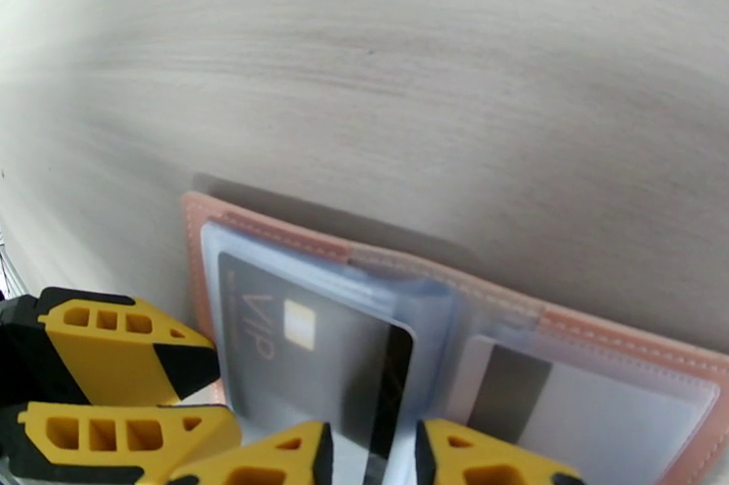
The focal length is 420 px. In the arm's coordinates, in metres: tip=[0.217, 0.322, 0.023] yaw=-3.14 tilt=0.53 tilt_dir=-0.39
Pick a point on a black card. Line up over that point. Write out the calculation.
Black card: at (303, 353)
Where the gripper would land: (391, 439)
Error right in the image ≈ -0.023 m
Error up in the image ≈ 0.018 m
Image right, in the arm's axes = (cos(yaw), sin(yaw)) = (cos(-3.14), sin(-3.14)) = (-1.000, -0.002)
Image up, in the arm's axes = (-sin(yaw), cos(yaw)) = (0.002, -1.000)
Move = error right × image right + error up × image up = -0.023 × (-1.000, -0.002) + 0.018 × (0.002, -1.000) = (0.023, -0.018) m
Goal = tip + move = (0.217, 0.322) + (0.023, -0.018) = (0.240, 0.304) m
Length of the move = √(0.023² + (-0.018)²) = 0.029 m
Lined up before the move (within 0.02 m)? 0.029 ≥ 0.02, so no
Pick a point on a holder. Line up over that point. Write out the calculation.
Holder: at (632, 353)
Where the gripper would land: (391, 439)
Error right in the image ≈ 0.049 m
Error up in the image ≈ 0.029 m
Image right, in the arm's axes = (cos(yaw), sin(yaw)) = (cos(-3.14), sin(-3.14)) = (-1.000, -0.002)
Image up, in the arm's axes = (-sin(yaw), cos(yaw)) = (0.002, -1.000)
Move = error right × image right + error up × image up = 0.049 × (-1.000, -0.002) + 0.029 × (0.002, -1.000) = (-0.049, -0.029) m
Goal = tip + move = (0.217, 0.322) + (-0.049, -0.029) = (0.168, 0.293) m
Length of the move = √((-0.049)² + (-0.029)²) = 0.057 m
Lined up before the move (within 0.02 m)? 0.057 ≥ 0.02, so no
